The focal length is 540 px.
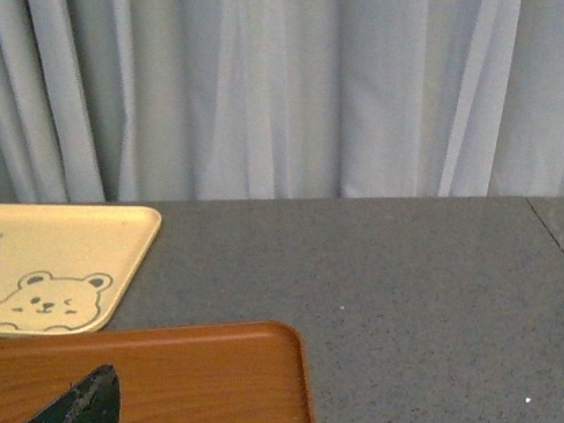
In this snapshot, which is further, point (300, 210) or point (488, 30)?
point (300, 210)

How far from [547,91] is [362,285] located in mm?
306

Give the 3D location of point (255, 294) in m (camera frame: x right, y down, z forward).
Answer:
(-0.026, 0.081, 0.521)

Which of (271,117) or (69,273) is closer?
(69,273)

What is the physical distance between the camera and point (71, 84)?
0.629 meters

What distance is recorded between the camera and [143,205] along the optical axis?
69.6 cm

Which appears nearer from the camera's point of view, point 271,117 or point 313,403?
point 313,403

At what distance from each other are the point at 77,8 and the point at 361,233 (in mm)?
393

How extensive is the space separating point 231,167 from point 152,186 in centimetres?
11.4

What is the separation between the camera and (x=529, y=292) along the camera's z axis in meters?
0.512

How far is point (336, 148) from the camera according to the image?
674 mm

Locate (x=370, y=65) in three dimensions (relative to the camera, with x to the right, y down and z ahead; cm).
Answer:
(9.5, -15.5, 59.2)

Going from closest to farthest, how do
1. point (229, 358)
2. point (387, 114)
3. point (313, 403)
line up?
point (313, 403), point (229, 358), point (387, 114)

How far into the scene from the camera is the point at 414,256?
57.1cm

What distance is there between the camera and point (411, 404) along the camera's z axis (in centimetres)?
39.3

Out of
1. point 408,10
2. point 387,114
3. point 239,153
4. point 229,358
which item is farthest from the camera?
point 239,153

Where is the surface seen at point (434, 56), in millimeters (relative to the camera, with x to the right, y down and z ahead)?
(163, -165, 587)

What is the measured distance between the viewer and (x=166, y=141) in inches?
26.83

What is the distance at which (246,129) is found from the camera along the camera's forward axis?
0.649 meters

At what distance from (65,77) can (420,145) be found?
41.2 centimetres

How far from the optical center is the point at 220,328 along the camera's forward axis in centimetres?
46.3

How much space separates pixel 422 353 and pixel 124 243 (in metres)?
0.352

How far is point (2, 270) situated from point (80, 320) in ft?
0.460
